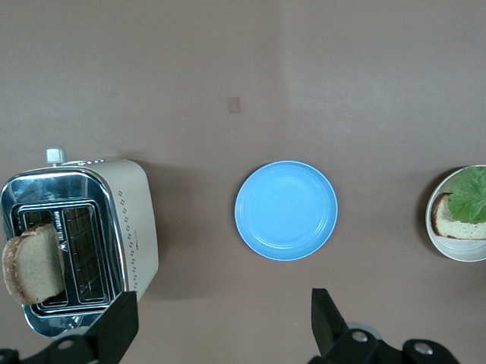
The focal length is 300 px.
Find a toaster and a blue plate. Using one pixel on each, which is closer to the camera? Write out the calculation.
Toaster: pixel (131, 227), depth ≈ 44.6 cm
Blue plate: pixel (285, 211), depth ≈ 58.1 cm
Compare the depths: 44.6 < 58.1
Closer: toaster
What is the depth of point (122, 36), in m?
0.529
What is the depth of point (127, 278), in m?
0.423
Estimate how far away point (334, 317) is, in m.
0.119
